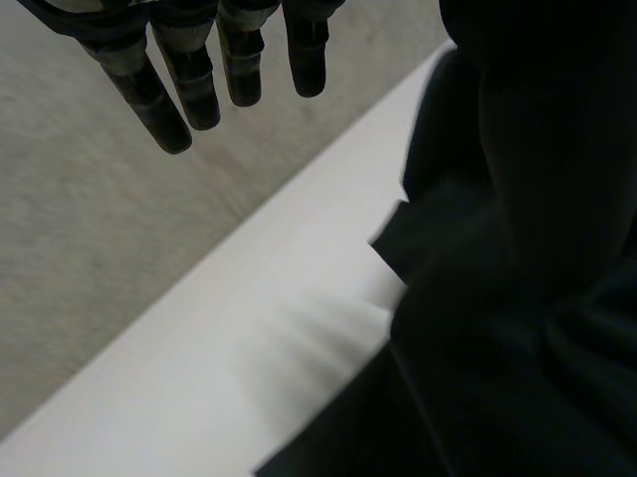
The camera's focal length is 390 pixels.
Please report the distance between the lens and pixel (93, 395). About 47.9 cm.
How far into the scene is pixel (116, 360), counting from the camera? That's 51.5 cm.
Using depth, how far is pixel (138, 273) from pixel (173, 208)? About 11.1 cm, straight-line.
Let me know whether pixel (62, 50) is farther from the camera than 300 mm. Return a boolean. True
